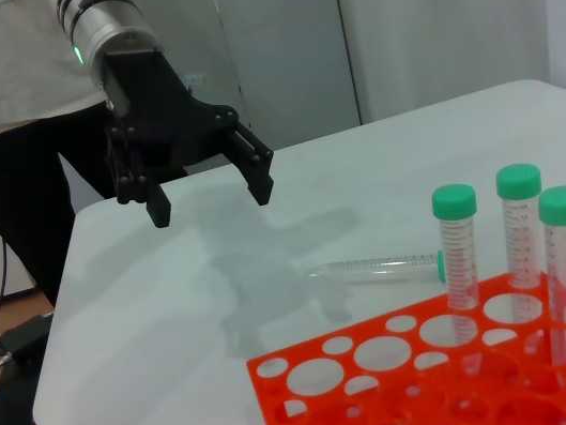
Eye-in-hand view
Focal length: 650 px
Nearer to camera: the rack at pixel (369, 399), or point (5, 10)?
The rack at pixel (369, 399) is nearer.
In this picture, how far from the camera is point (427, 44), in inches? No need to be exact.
Roughly 57 inches from the viewpoint.
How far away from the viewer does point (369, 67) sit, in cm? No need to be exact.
I'd say 190 centimeters.
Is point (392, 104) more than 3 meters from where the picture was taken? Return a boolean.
false
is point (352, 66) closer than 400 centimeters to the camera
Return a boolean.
true
